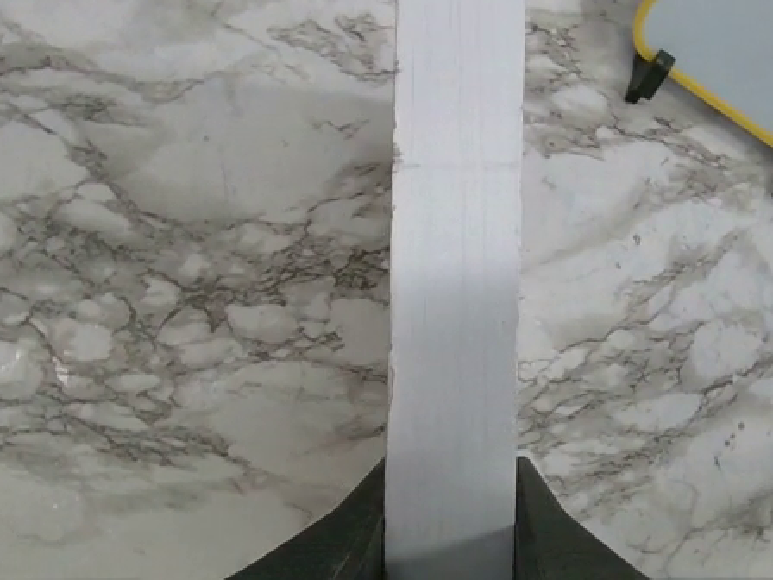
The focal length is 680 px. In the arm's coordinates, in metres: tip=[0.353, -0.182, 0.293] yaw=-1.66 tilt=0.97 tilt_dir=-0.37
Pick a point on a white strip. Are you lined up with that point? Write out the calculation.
White strip: pixel (461, 9)
Where the gripper would land, going straight down: (304, 433)
Offset right in the picture ≈ -0.015 m (as if seen from straight overhead; perspective puts the point's pixel right of the landing spot)
Offset up in the picture ≈ 0.077 m
Picture right, in the arm's axes = (cos(yaw), sin(yaw)) = (cos(-1.66), sin(-1.66)) = (-0.089, -0.996)
Picture up, in the arm's axes = (-sin(yaw), cos(yaw)) = (0.996, -0.089)
Move = offset right * picture right + offset up * picture up = -0.015 * (-0.089, -0.996) + 0.077 * (0.996, -0.089) = (0.078, 0.008) m
Goal = tip + move = (0.353, -0.182) + (0.078, 0.008) = (0.431, -0.174) m
Distance to move = sqrt(0.078^2 + 0.008^2) = 0.078 m
Lined up (within 0.02 m)? 0.078 >= 0.02, so no
